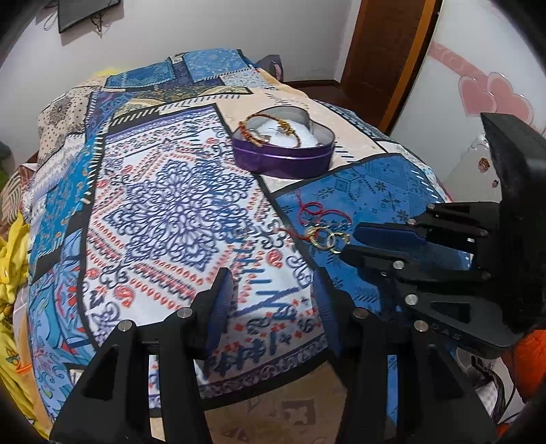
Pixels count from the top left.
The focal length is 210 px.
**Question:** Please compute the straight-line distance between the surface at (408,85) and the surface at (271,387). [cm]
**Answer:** 126.5 cm

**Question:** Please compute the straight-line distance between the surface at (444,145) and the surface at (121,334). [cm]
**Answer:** 124.2 cm

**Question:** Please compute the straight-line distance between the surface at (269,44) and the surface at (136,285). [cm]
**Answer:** 177.4 cm

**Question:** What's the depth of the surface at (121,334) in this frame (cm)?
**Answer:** 5.7 cm

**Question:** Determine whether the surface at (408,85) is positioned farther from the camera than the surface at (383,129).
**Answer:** No

